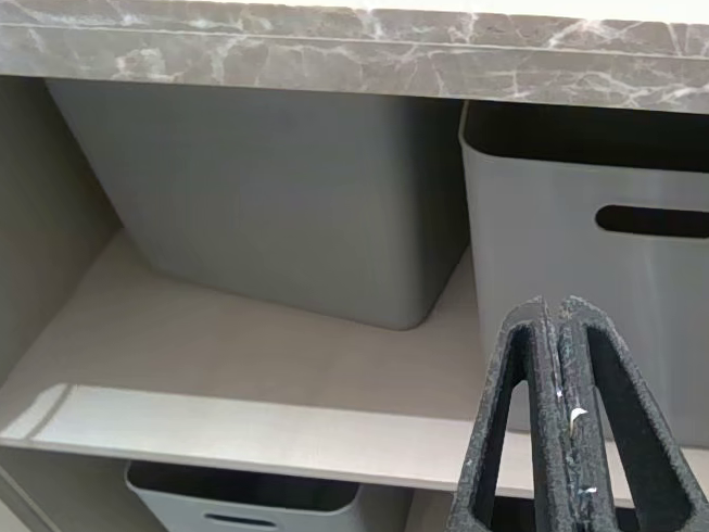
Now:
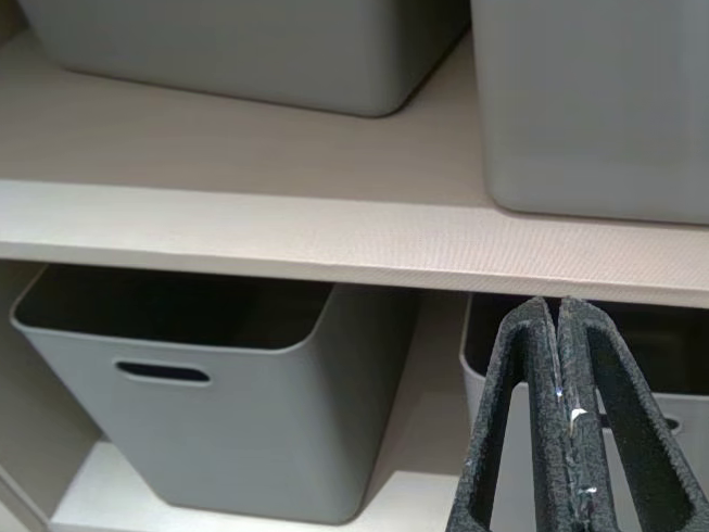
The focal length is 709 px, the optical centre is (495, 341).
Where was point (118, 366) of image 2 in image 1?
[207, 516]
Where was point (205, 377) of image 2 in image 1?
[273, 524]
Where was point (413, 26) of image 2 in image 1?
[433, 267]
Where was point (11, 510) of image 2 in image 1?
out of view
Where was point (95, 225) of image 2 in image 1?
[202, 434]
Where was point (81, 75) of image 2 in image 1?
[173, 280]
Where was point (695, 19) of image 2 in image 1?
[630, 345]
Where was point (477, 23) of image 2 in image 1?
[483, 329]
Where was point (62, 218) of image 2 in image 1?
[177, 428]
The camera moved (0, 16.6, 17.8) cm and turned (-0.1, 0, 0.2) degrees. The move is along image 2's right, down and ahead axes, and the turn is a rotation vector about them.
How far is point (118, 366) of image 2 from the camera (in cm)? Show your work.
Same point in image 1: (207, 516)
Lens distortion: small
With the camera's turn undone = (207, 516) rotated by (0.1, 0, -0.2) degrees = (208, 516)
Disparity in y = 516 - 366 = 150 px
Pixels from centre = 516 - 341 = 175 px
Depth = (focal length * move down - pixels from centre * move ahead) / disparity = (709 * 16.6 - 175 * 17.8) / 150 = (11769.4 - 3115) / 150 = 8654.4 / 150 = 57.7 cm
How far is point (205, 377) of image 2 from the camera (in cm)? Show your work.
Same point in image 1: (273, 524)
Lens distortion: small
With the camera's turn undone = (273, 524) rotated by (0.1, 0, -0.2) degrees = (274, 523)
Disparity in y = 523 - 377 = 146 px
Pixels from centre = 523 - 341 = 182 px
Depth = (focal length * move down - pixels from centre * move ahead) / disparity = (709 * 16.6 - 182 * 17.8) / 146 = (11769.4 - 3239.6) / 146 = 8529.8 / 146 = 58.4 cm
